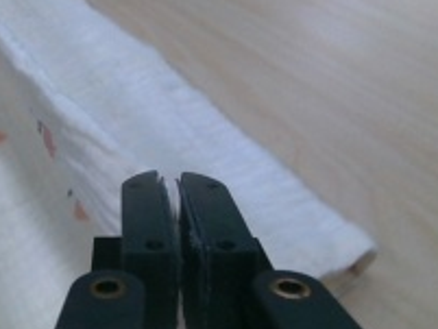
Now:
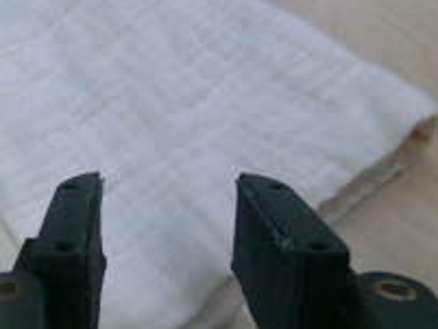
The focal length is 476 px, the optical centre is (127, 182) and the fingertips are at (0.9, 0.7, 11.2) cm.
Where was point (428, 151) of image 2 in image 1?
[363, 291]
